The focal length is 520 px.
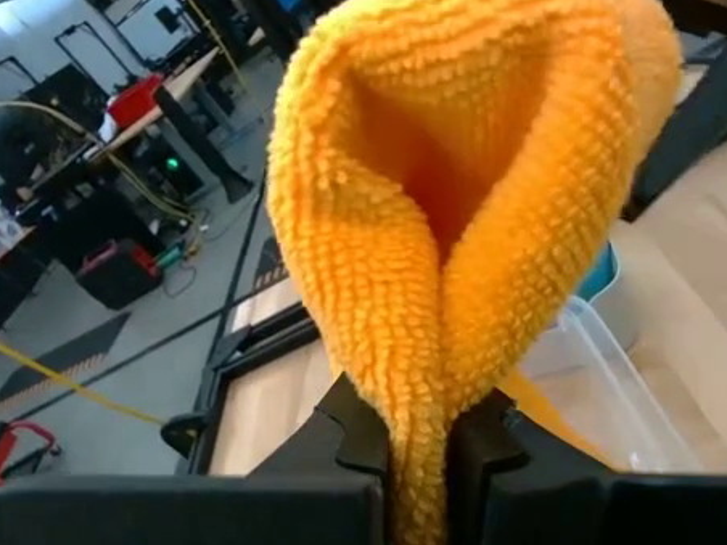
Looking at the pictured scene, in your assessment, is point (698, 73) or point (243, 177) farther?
point (243, 177)

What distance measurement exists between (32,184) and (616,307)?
4721 mm

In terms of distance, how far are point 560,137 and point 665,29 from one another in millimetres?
24

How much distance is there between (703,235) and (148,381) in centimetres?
296.0

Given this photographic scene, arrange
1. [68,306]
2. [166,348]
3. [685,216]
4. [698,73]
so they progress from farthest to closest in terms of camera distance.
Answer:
[68,306] → [166,348] → [698,73] → [685,216]

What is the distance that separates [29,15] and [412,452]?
6.317 m

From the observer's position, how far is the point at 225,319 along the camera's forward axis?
116.02 inches

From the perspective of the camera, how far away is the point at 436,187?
0.280 ft

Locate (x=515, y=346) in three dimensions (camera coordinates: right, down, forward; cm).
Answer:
(2.4, 1.1, 8.1)

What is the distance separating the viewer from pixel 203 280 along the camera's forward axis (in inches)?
139.03

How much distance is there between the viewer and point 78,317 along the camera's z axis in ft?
14.897

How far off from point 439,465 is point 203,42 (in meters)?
5.693

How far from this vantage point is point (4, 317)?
5.424 meters

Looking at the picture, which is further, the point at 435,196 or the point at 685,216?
the point at 685,216

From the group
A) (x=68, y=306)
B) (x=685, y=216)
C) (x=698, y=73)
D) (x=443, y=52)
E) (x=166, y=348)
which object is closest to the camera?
(x=443, y=52)

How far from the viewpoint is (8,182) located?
13.087 ft

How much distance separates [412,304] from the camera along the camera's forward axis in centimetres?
7.8

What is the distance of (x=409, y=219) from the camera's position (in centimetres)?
8.2

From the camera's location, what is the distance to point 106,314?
162.89 inches

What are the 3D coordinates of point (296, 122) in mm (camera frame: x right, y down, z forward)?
(-10, -21, 74)

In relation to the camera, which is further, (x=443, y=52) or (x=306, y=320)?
(x=306, y=320)

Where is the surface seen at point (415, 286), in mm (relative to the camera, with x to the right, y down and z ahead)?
(8, 2, 79)

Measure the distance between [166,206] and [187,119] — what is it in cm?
85.3
